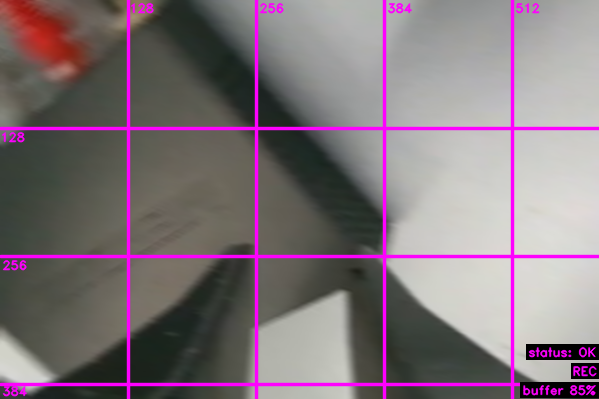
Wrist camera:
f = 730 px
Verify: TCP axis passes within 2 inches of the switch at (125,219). nope
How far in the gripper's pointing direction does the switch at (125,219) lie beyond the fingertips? 2.3 inches
